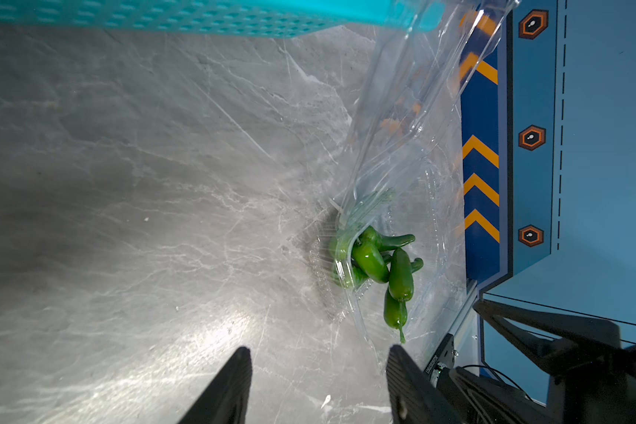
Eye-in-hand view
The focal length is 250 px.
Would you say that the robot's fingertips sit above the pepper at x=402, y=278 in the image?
no
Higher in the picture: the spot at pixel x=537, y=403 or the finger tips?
the finger tips
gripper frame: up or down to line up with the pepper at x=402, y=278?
down
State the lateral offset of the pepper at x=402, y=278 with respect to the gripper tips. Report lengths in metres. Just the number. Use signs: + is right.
+0.079
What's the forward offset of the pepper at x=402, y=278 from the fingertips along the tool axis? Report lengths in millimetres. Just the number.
133
